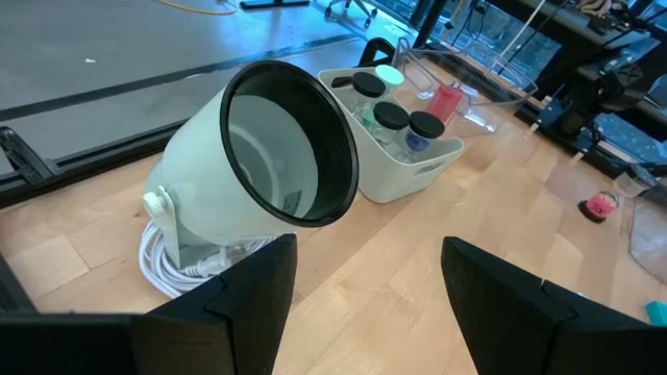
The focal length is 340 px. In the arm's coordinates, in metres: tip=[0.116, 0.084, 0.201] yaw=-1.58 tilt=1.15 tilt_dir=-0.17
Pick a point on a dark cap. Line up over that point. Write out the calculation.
Dark cap: at (390, 115)
Spot straight below the gripper: below the image
Offset right in the image ≈ 0.093 m
Offset up in the image ≈ 0.283 m
Image right, in the arm's axes = (cos(yaw), sin(yaw)) = (cos(-1.58), sin(-1.58)) = (-0.009, -1.000)
Image up, in the arm's axes = (-sin(yaw), cos(yaw)) = (1.000, -0.009)
Move = offset right × image right + offset up × image up = 0.093 × (-0.009, -1.000) + 0.283 × (1.000, -0.009) = (0.282, -0.096) m
New position = tip + move = (0.116, 0.084) + (0.282, -0.096) = (0.398, -0.012) m
Distance to move = √(0.282² + (-0.096)²) = 0.298 m
Lined up before the move (within 0.02 m)? 0.298 ≥ 0.02, so no
